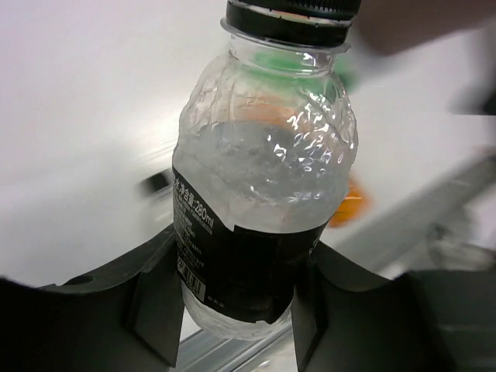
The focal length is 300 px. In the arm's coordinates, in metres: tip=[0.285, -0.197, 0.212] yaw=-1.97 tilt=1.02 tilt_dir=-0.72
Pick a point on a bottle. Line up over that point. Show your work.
Bottle: pixel (266, 150)
Going straight down, the gripper lands at: (160, 215)
Gap right in the picture ≈ -0.021 m (as if seen from straight overhead; perspective puts the point's pixel right of the landing spot)
Gap up in the picture ≈ 0.022 m
Picture right, in the arm's axes = (cos(yaw), sin(yaw)) = (cos(-1.97), sin(-1.97)) = (-0.389, -0.921)
Picture up, in the arm's axes = (-sin(yaw), cos(yaw)) = (0.921, -0.389)
Move = gap right × picture right + gap up × picture up = -0.021 × (-0.389, -0.921) + 0.022 × (0.921, -0.389) = (0.028, 0.011) m
Goal = tip + move = (0.285, -0.197) + (0.028, 0.011) = (0.313, -0.186) m
Length of the move = √(0.028² + 0.011²) = 0.030 m
Lined up to begin with (within 0.02 m)? 0.030 ≥ 0.02, so no
